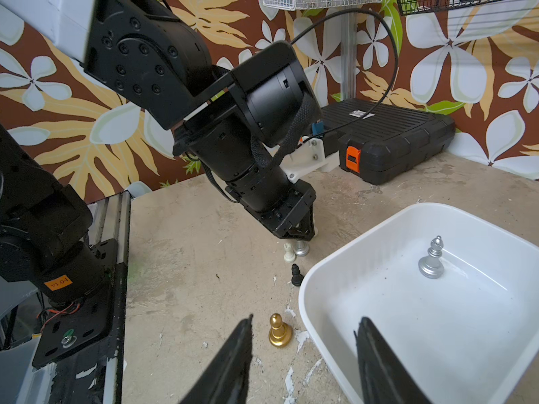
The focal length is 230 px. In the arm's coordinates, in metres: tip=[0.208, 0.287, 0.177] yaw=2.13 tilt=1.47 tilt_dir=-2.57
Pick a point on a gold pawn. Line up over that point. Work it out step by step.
Gold pawn: at (279, 330)
Where the gripper would land: below the image
Error right in the image: about -0.042 m
Error up in the image: about 0.086 m
Image right, in the arm's axes = (cos(yaw), sin(yaw)) = (cos(2.13), sin(2.13)) = (-0.531, 0.848)
Image up, in the arm's axes = (-sin(yaw), cos(yaw)) = (-0.848, -0.531)
Move = error right * image right + error up * image up = -0.042 * (-0.531, 0.848) + 0.086 * (-0.848, -0.531) = (-0.051, -0.081) m
New position = tip + move = (0.208, 0.287) + (-0.051, -0.081) = (0.157, 0.206) m
Length of the move = sqrt((-0.051)^2 + (-0.081)^2) = 0.096 m
Lined up before moving (within 0.02 m)? 0.096 >= 0.02, so no
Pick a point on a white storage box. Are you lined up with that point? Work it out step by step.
White storage box: at (480, 246)
Where the gripper would land: below the image
Error right in the image: about 0.209 m
Error up in the image: about 0.161 m
Image right, in the arm's axes = (cos(yaw), sin(yaw)) = (cos(2.13), sin(2.13)) = (-0.531, 0.848)
Image up, in the arm's axes = (-sin(yaw), cos(yaw)) = (-0.848, -0.531)
Move = error right * image right + error up * image up = 0.209 * (-0.531, 0.848) + 0.161 * (-0.848, -0.531) = (-0.248, 0.092) m
New position = tip + move = (0.208, 0.287) + (-0.248, 0.092) = (-0.040, 0.379) m
Length of the move = sqrt((-0.248)^2 + 0.092^2) = 0.265 m
Lined up (within 0.02 m)? 0.265 >= 0.02, so no
